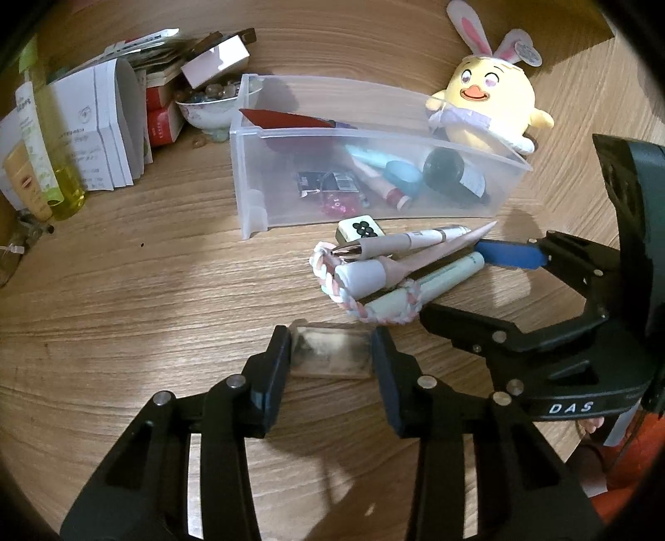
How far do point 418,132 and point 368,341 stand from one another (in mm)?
298

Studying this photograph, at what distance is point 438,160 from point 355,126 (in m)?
0.160

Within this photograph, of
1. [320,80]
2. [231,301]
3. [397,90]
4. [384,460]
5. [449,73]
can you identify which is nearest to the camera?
[384,460]

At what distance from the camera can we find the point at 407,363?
88mm

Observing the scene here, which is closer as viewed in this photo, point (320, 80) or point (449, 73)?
point (320, 80)

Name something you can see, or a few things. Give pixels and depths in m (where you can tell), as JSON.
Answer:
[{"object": "yellow chick plush", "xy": [486, 108], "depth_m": 0.250}, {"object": "wooden table", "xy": [137, 300], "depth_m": 0.125}, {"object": "yellow-green bottle", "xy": [46, 158]}, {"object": "braided bracelet", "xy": [333, 287]}, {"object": "small clear block", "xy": [331, 352]}]

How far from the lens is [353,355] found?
0.118 meters

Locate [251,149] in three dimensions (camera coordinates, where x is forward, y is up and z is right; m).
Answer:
(0.115, 0.061, -0.041)

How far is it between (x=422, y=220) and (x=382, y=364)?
149 millimetres

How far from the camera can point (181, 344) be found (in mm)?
117

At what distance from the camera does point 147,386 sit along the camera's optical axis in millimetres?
98

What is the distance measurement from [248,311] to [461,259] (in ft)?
0.478

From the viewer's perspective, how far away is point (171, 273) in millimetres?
141

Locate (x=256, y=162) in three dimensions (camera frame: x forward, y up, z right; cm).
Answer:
(12.3, 5.7, -4.0)

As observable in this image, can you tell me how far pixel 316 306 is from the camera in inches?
5.71

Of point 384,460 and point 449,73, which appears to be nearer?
point 384,460

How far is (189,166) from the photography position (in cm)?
21.2

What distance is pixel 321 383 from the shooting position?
0.119 meters
